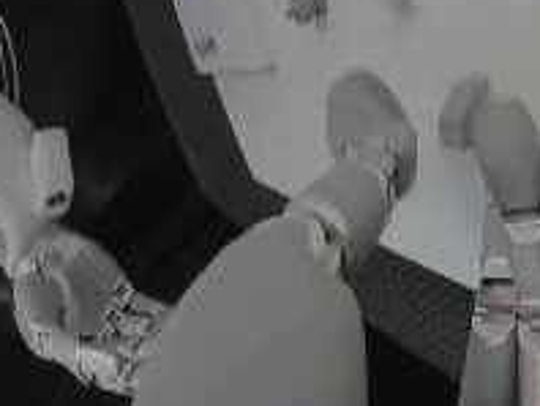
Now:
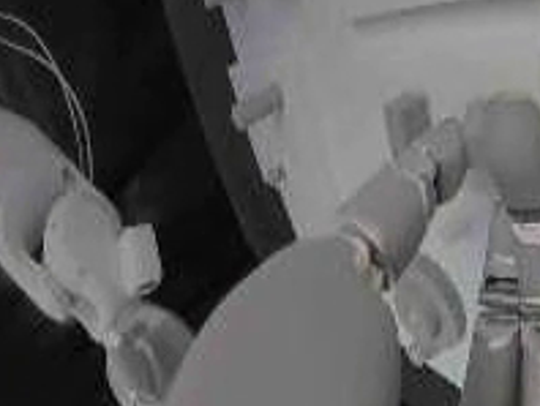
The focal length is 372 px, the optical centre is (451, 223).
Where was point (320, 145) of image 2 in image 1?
out of view
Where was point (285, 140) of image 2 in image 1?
out of view
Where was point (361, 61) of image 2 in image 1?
out of view
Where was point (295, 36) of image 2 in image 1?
out of view
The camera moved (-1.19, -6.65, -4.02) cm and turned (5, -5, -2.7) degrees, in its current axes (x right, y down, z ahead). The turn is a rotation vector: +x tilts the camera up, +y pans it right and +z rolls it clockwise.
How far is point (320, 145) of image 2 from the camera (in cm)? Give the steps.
Match in image 1: out of view, so can't triangulate
Estimated depth ≈ 25.5 cm
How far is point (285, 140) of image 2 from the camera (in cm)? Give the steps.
Match in image 1: out of view, so can't triangulate
Estimated depth ≈ 28.0 cm
